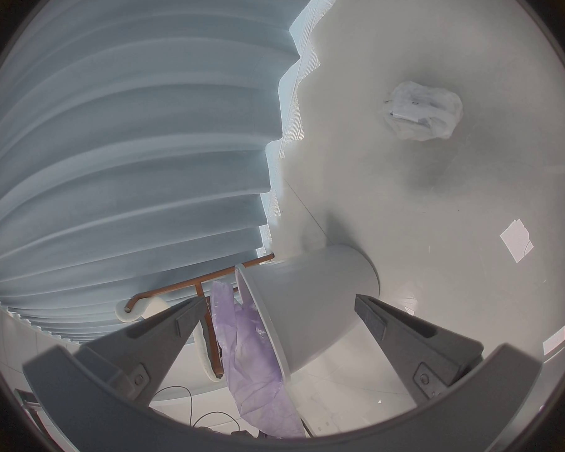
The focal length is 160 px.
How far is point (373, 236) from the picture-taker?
287 mm

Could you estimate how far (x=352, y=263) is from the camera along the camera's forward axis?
0.938 ft

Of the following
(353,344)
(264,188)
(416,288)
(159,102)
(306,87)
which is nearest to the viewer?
(416,288)

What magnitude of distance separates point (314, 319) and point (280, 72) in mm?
569

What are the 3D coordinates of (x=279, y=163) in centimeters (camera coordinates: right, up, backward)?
(-1.1, 22.0, -55.1)

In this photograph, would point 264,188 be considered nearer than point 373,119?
No

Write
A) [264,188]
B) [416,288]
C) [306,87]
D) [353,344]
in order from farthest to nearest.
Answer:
[264,188] → [353,344] → [306,87] → [416,288]

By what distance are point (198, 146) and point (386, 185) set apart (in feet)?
1.63

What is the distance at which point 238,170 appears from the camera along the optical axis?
19.84 inches

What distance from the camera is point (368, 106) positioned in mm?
219

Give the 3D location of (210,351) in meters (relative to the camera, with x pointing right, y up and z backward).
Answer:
(-0.272, -0.474, -0.487)

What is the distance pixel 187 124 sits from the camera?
0.30 meters

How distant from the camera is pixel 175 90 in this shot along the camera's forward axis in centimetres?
26.5

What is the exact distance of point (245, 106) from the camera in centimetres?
35.7

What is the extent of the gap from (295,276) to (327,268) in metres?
0.06

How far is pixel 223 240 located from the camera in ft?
2.43

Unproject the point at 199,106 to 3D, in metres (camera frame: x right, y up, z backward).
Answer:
(-0.200, 0.285, -0.305)

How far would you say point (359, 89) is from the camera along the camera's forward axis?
0.22 m

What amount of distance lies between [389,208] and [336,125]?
0.20 m

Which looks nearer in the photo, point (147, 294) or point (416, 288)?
point (416, 288)

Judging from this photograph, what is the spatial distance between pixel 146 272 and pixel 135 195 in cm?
43.4

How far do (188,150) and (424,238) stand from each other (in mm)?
602

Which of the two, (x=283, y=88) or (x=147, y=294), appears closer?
(x=283, y=88)
